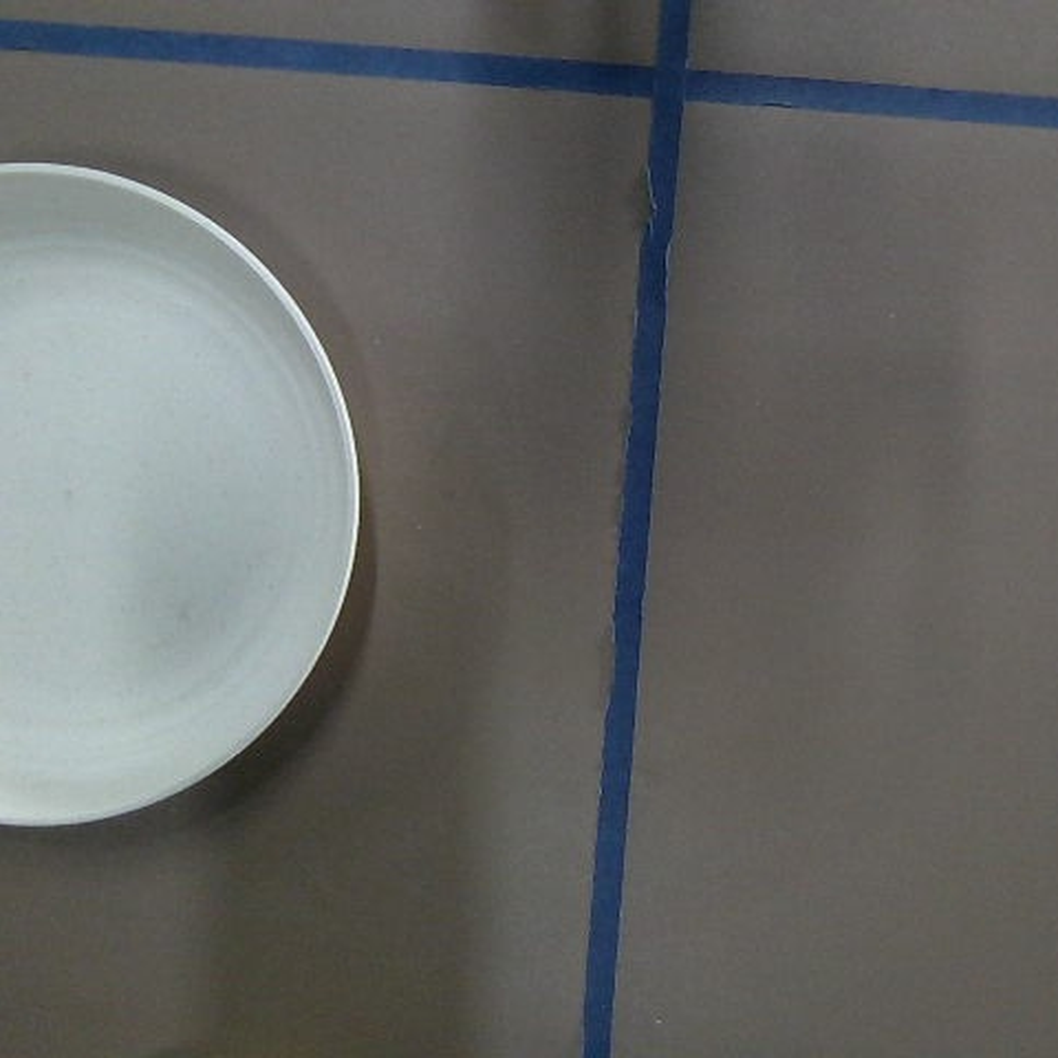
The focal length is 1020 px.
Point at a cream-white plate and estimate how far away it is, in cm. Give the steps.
Position in the image: (113, 497)
Edge pixels: (144, 186), (144, 807)
Size in pixels = 807 - 186 = 621 px
Physical size ≈ 19.5 cm
Depth = focal length × physical size / size in pixels = 1020 × 19.5 / 621 = 32.0 cm
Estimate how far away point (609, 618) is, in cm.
34.0
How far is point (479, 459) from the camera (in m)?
0.338
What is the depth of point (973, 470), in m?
0.337
